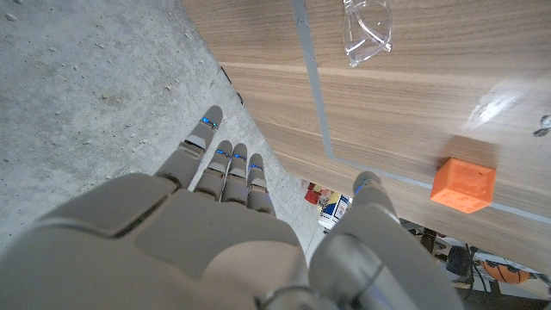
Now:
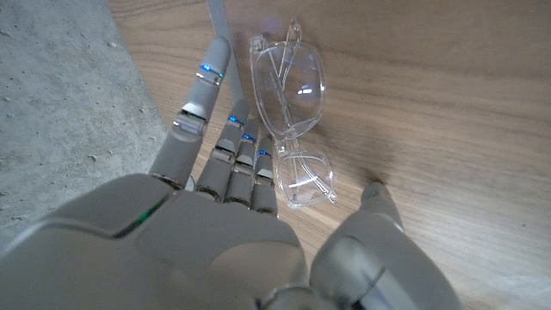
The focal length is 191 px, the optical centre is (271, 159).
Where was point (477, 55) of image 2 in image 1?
out of view
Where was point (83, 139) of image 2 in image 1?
[157, 73]
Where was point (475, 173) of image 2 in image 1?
out of view
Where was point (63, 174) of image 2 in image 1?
[155, 105]
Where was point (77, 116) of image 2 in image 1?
[146, 52]
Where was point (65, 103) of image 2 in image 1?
[136, 41]
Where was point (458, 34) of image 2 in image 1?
out of view
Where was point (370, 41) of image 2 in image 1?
out of view
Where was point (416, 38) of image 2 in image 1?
out of view
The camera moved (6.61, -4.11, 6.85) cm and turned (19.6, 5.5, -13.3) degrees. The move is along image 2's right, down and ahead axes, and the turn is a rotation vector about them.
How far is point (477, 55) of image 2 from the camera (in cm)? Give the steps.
In image 1: out of view, so can't triangulate
Depth by eye ≈ 8.4 cm
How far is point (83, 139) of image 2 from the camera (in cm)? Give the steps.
In image 1: (157, 73)
Lens distortion: small, but non-square pixels can throw off triangulation
Depth by eye ≈ 27.5 cm
